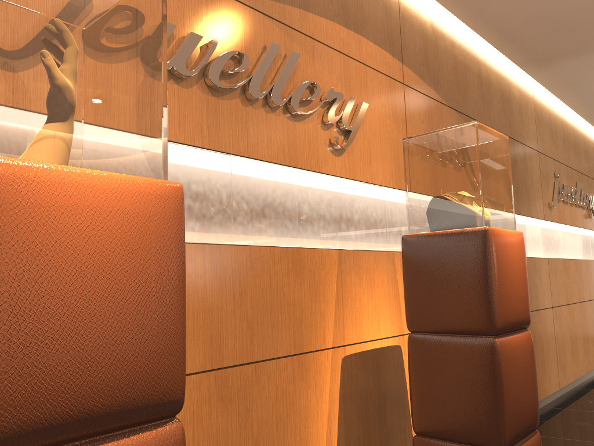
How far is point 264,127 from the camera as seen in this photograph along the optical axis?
2459 mm

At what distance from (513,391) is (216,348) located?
1.33 meters

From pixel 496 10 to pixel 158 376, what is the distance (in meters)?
3.98

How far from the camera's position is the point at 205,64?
2230 mm

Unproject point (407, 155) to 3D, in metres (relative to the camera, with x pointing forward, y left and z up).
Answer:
(2.65, -0.57, 0.35)

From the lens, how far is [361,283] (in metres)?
2.91

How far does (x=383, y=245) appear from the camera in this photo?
313 centimetres

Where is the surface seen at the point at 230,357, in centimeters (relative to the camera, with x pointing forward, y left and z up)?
(216, 28, -56)

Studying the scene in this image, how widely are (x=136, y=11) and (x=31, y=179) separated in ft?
1.49

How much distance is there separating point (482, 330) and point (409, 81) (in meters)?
1.95

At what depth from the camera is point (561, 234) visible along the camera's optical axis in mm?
5900

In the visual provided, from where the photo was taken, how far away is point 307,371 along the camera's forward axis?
250cm

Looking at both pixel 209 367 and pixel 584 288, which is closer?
pixel 209 367

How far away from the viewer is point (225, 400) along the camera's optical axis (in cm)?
212

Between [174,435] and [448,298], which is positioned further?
[448,298]

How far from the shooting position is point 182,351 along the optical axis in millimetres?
1054

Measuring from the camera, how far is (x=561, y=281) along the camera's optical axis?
224 inches

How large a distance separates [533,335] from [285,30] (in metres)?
3.81

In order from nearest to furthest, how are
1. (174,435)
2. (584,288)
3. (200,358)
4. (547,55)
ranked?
(174,435), (200,358), (547,55), (584,288)

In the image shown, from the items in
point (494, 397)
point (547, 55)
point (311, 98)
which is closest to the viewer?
point (494, 397)

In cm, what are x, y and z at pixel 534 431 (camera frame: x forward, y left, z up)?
(250, -116, -101)

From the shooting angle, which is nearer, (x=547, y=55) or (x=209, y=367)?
(x=209, y=367)

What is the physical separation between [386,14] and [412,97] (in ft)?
1.89
